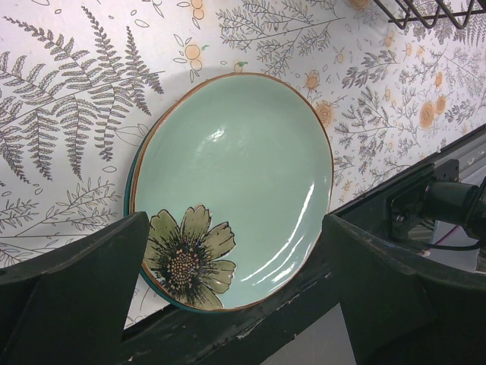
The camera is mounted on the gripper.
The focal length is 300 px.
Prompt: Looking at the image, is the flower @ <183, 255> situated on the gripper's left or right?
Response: left

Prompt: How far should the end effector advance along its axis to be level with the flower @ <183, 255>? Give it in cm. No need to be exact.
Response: approximately 3cm

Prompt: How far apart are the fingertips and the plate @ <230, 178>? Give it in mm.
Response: approximately 108mm

